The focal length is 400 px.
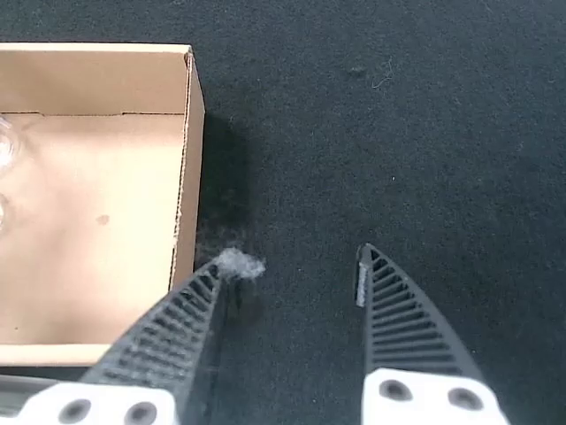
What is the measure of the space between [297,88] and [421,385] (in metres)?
0.211

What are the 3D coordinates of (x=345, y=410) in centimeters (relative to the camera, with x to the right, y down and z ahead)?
(3.1, 9.4, 18.7)

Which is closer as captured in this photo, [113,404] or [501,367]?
[113,404]

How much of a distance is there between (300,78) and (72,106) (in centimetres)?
14.2

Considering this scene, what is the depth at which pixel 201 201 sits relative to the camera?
22.9cm

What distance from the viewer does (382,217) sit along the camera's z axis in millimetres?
224

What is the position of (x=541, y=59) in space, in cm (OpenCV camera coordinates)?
(17.5, -9.9, 26.6)

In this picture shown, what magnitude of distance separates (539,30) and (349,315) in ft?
0.788

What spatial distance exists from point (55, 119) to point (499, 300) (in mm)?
273

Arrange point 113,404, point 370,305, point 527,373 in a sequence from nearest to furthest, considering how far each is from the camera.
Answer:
point 113,404
point 370,305
point 527,373

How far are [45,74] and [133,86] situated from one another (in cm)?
4.6

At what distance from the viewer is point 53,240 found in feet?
0.713

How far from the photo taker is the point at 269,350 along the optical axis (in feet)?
0.646

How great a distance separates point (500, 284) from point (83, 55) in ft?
0.802

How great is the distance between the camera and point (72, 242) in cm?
21.7

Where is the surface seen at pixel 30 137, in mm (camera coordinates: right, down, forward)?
(-149, -43, 243)

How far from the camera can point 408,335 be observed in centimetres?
9.8

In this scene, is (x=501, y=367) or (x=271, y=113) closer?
(x=501, y=367)

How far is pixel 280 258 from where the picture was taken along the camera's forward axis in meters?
0.215

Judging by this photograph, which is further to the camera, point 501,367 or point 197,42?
point 197,42

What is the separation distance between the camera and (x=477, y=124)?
0.247 m

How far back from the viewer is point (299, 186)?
0.232 metres

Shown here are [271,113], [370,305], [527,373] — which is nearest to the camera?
[370,305]
